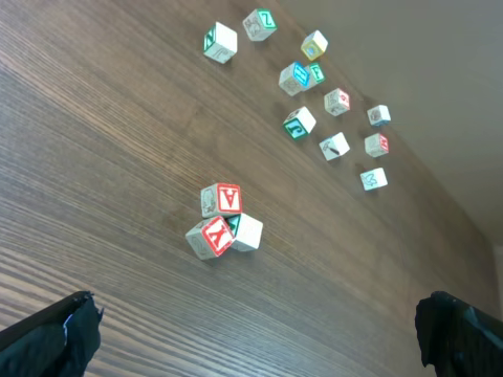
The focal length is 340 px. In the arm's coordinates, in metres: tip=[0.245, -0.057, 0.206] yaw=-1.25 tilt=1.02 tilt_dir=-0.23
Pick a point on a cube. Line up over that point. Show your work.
Cube: at (219, 43)
Going straight down, the gripper lands at: (68, 311)
Offset right in the picture ≈ 0.095 m
Offset up in the picture ≈ 0.293 m
Picture right, in the arm's axes = (cos(yaw), sin(yaw)) = (cos(-1.25), sin(-1.25)) = (0.315, -0.949)
Picture up, in the arm's axes = (-sin(yaw), cos(yaw)) = (0.949, 0.315)
Move = offset right · picture right + offset up · picture up = 0.095 · (0.315, -0.949) + 0.293 · (0.949, 0.315) = (0.308, 0.002) m
Goal = tip + move = (0.245, -0.057) + (0.308, 0.002) = (0.553, -0.055) m
Length of the move = √(0.308² + 0.002²) = 0.308 m
Lined up already (within 0.02 m)? 0.308 ≥ 0.02, so no
